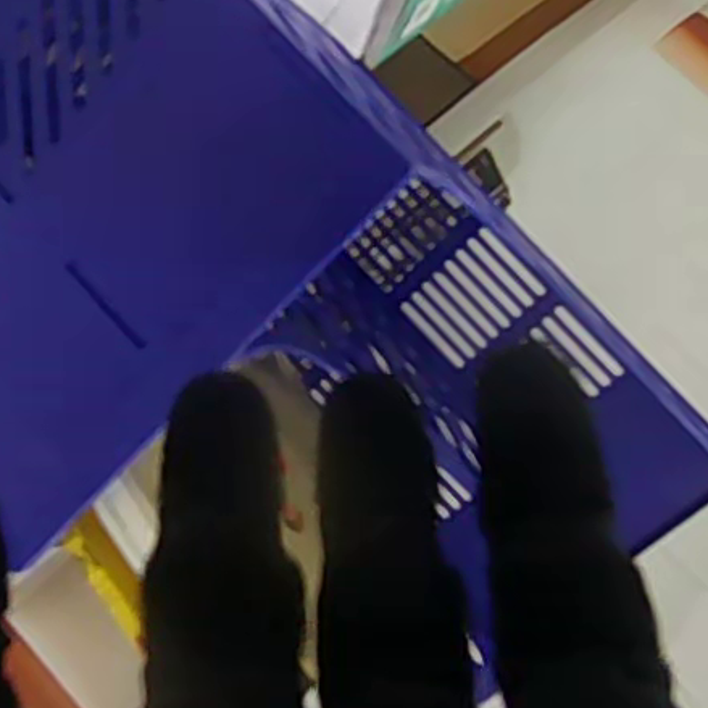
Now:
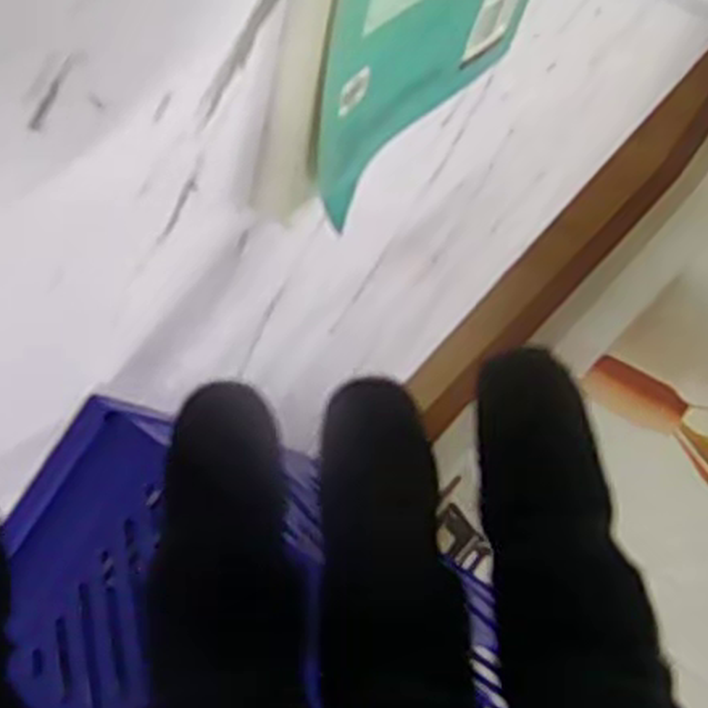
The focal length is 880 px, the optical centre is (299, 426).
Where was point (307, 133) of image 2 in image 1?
out of view
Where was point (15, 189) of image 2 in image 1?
out of view
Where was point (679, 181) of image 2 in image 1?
out of view
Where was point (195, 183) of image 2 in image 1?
out of view
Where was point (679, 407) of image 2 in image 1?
out of view
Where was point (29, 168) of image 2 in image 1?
out of view
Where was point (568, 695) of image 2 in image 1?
on the gripper
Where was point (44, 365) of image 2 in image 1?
out of view
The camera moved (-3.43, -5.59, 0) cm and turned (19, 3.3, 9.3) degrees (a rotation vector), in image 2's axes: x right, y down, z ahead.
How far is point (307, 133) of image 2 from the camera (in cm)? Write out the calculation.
Match in image 1: out of view, so can't triangulate
Depth by eye: about 26.2 cm
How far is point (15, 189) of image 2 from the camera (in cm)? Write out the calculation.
Match in image 1: out of view, so can't triangulate
Depth by eye: about 16.9 cm
